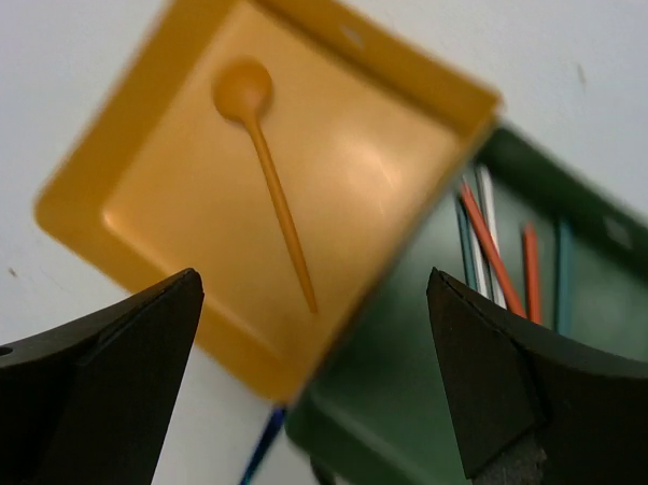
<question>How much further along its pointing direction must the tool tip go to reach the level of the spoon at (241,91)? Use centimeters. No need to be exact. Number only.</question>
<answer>17</answer>
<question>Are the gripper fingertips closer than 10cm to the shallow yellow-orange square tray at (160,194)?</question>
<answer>No.</answer>
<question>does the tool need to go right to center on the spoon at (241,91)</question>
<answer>No.</answer>
